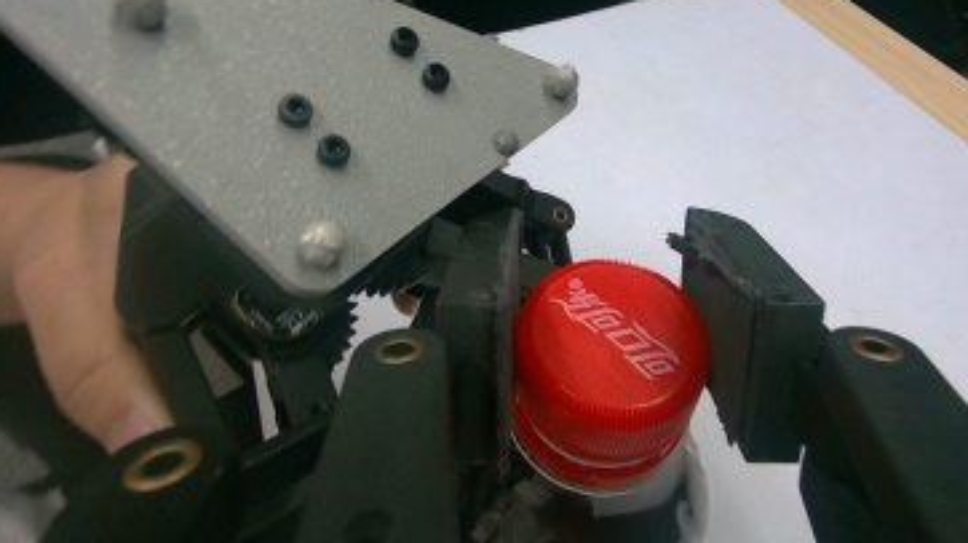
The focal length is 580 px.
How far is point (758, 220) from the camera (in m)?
0.366
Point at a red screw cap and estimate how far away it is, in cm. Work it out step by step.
Position in the image: (605, 346)
Edge pixels: (607, 496), (614, 261)
Apparent size = √((614 - 607)² + (496 - 261)²) = 235 px
Physical size ≈ 4.3 cm
Depth = focal length · physical size / apparent size = 580 · 4.3 / 235 = 10.6 cm
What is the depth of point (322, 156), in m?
0.066
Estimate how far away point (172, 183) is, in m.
0.061
